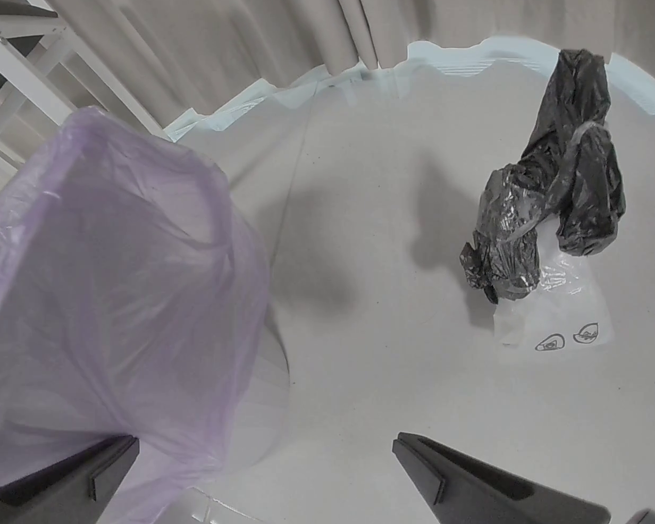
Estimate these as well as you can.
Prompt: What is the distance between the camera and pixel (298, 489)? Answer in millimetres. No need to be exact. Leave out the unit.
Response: 191

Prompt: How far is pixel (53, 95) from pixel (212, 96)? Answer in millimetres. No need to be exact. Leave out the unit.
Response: 417

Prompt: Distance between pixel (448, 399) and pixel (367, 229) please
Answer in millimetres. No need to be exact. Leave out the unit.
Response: 192

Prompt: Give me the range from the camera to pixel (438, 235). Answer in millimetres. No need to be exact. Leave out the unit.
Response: 289

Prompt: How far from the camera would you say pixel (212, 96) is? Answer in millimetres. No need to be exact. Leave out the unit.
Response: 558

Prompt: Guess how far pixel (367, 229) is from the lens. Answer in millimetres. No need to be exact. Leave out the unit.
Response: 318

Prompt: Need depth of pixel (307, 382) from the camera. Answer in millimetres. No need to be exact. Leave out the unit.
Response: 244

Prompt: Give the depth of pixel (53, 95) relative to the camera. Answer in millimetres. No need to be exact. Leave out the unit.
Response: 188

